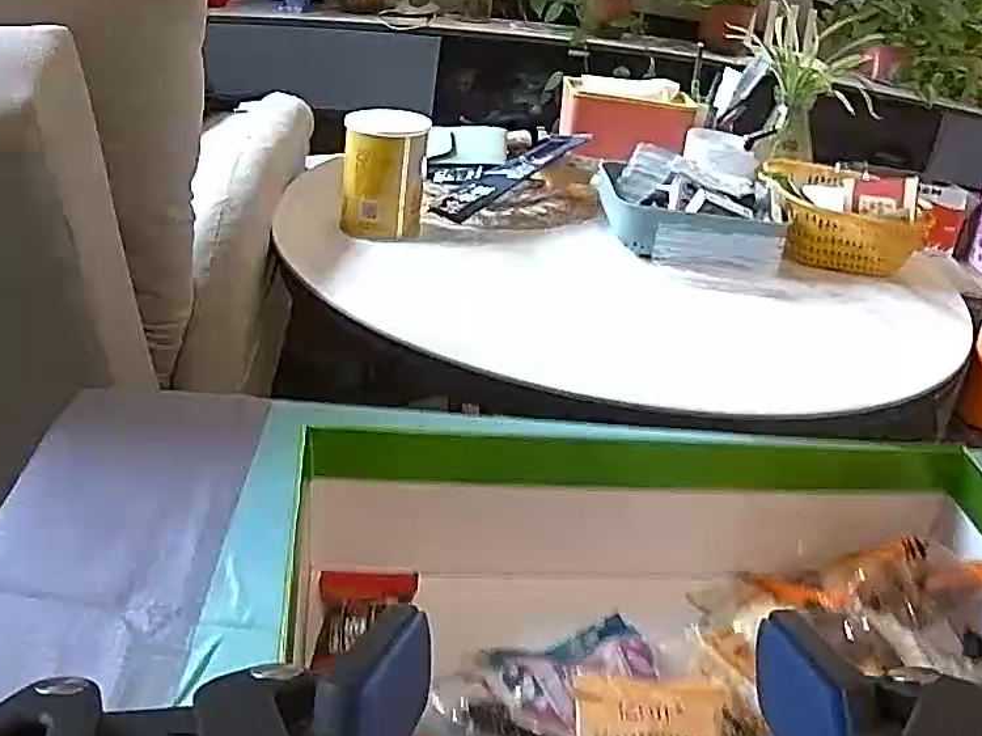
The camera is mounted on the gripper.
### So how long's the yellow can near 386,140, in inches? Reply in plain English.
The object referred to as the yellow can near 386,140 is roughly 5.1 inches long.

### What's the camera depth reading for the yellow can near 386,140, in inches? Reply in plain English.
The camera is separated from the yellow can near 386,140 by 35.9 inches.

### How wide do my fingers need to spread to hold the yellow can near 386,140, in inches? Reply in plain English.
The physical width of the yellow can near 386,140 comes out to 3.2 inches.

